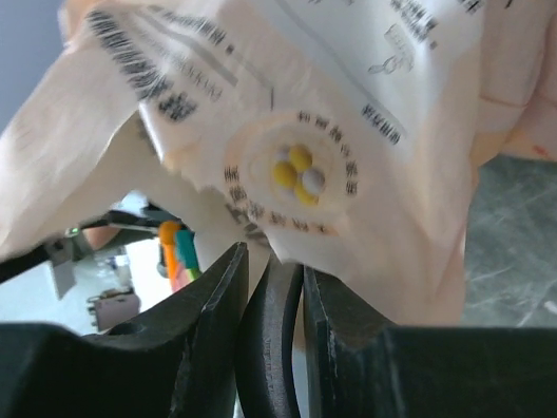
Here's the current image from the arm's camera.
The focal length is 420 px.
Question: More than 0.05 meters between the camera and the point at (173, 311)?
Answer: yep

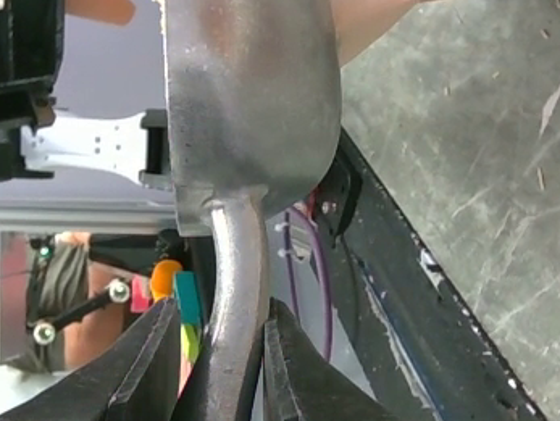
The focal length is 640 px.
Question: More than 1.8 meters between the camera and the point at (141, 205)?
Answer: nope

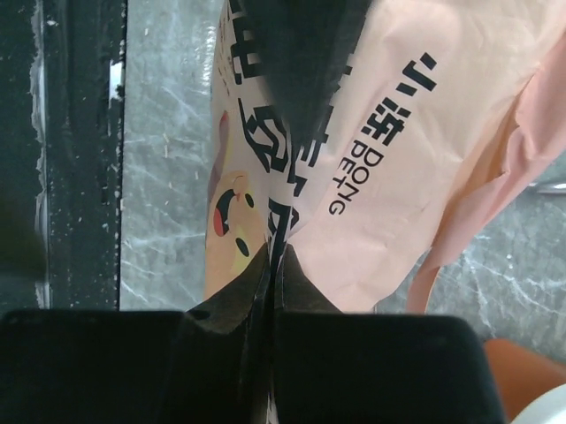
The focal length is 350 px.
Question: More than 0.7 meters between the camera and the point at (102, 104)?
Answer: nope

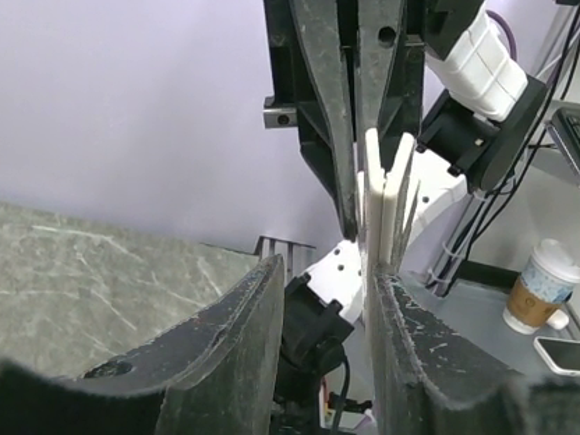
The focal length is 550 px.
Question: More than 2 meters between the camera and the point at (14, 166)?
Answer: nope

